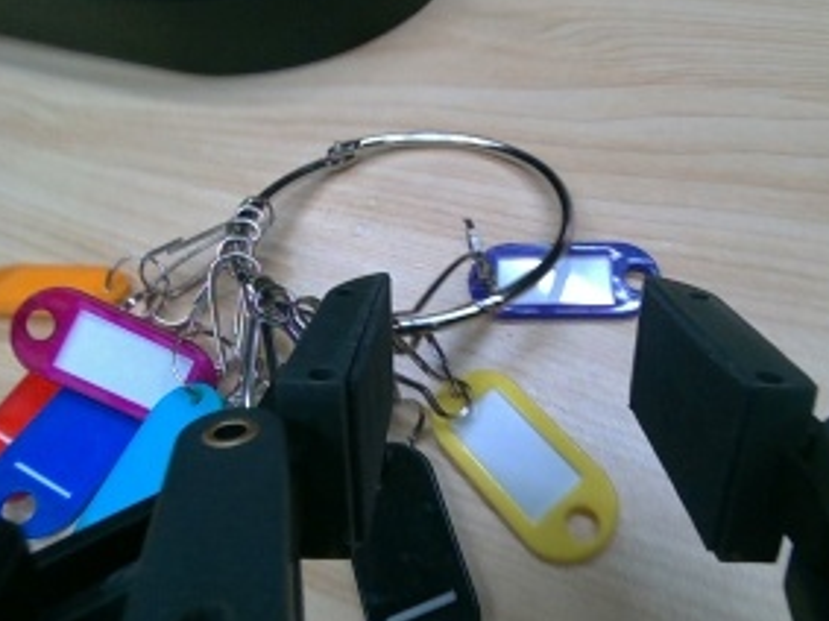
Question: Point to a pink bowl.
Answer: No pink bowl in view.

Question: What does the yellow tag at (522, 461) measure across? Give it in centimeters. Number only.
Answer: 2.2

